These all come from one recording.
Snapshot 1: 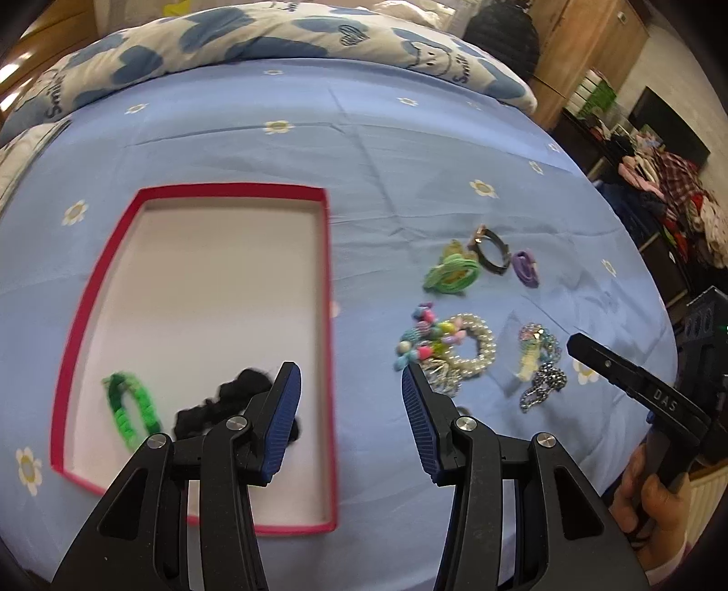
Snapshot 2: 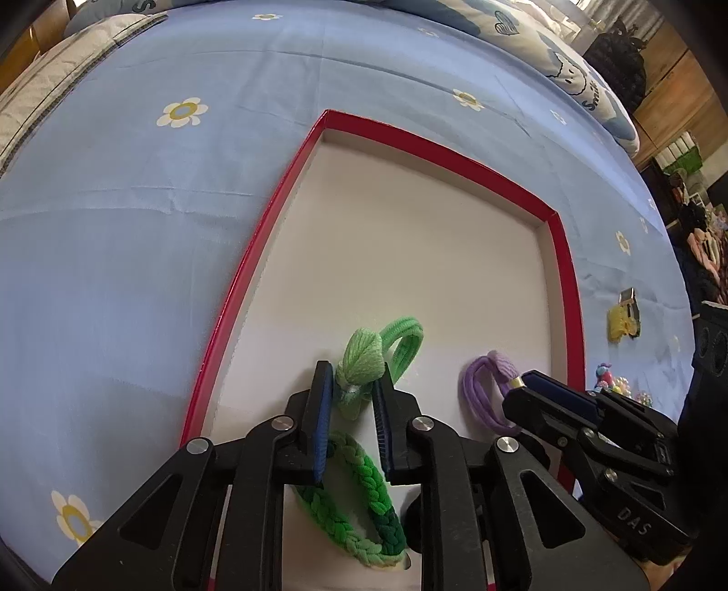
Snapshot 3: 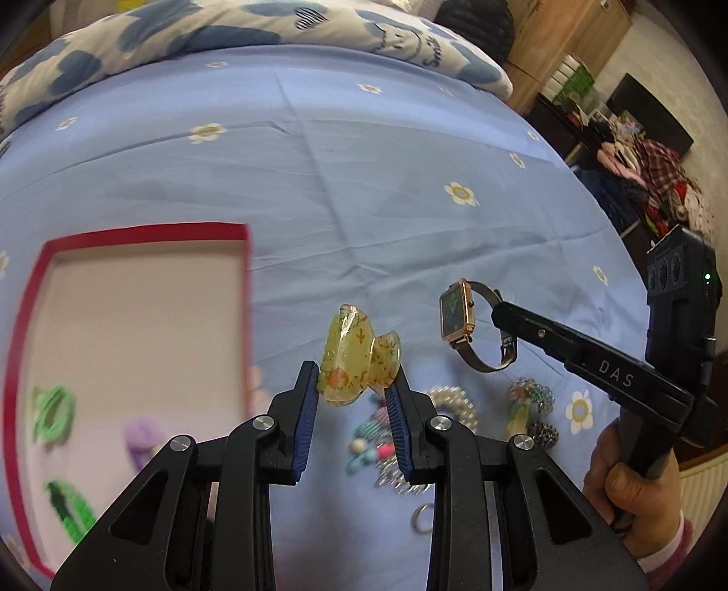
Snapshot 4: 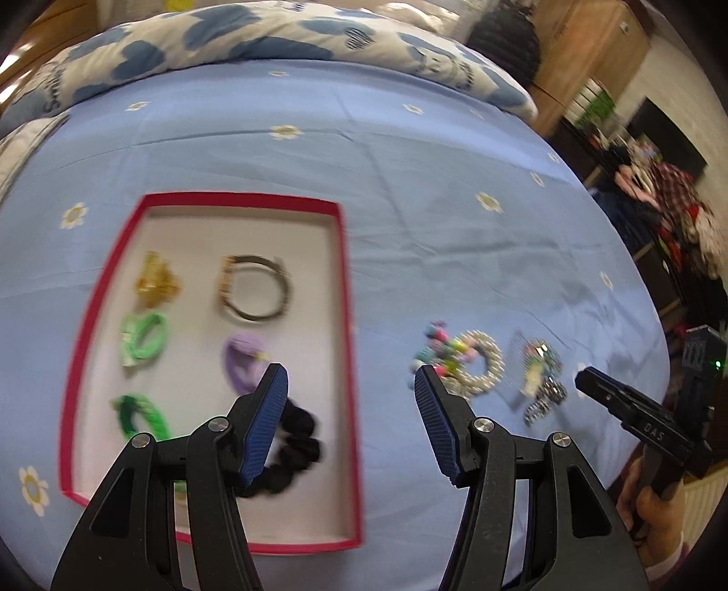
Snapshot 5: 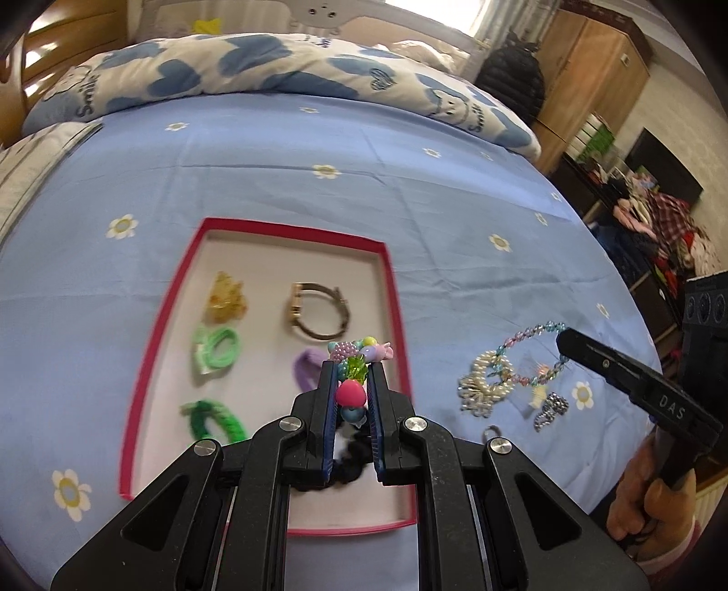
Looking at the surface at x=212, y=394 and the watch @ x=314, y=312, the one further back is the watch @ x=314, y=312.
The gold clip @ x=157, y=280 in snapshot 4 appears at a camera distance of 7.2 inches.
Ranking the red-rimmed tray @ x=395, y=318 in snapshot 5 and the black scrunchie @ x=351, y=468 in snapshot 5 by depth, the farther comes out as the red-rimmed tray.
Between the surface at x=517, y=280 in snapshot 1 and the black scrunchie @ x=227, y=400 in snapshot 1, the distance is 12.8 inches.
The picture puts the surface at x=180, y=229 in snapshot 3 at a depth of 7.1 inches.
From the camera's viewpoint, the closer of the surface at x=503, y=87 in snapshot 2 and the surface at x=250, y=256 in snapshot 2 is the surface at x=250, y=256 in snapshot 2.
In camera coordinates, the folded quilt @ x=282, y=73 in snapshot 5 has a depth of 22.1 inches.
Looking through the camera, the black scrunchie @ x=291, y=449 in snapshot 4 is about 5.9 inches away.
